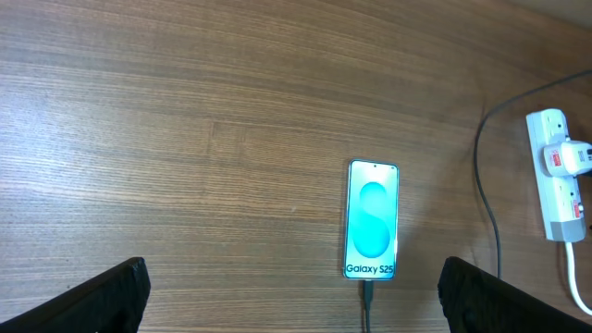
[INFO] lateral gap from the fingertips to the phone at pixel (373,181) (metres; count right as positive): 0.10
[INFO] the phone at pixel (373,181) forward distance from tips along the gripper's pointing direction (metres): 0.27
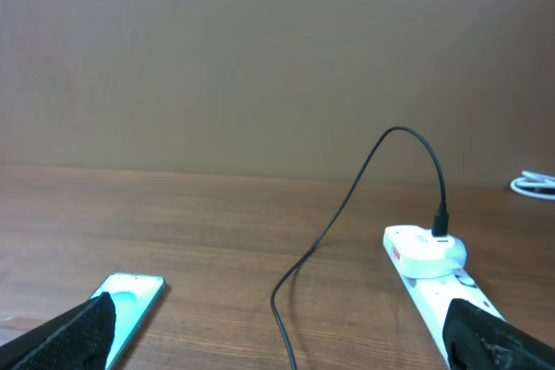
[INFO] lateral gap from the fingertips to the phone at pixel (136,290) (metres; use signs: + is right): -0.15
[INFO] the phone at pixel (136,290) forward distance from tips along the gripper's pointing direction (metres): 0.21
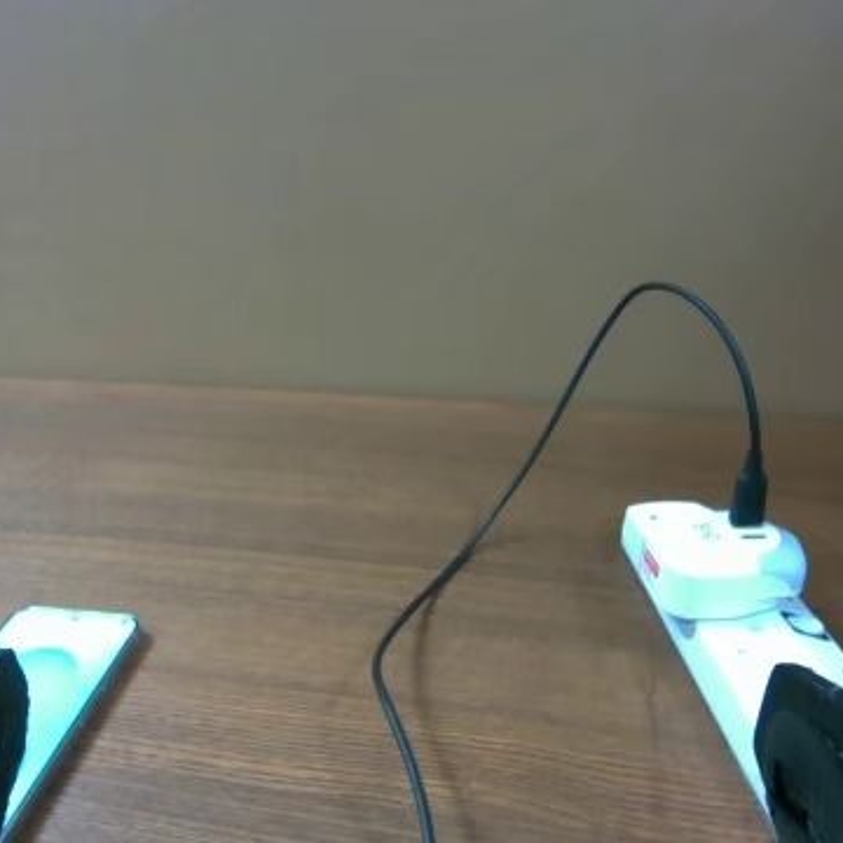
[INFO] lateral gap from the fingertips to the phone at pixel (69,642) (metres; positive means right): -0.16
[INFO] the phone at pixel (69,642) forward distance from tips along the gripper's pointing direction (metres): 0.21
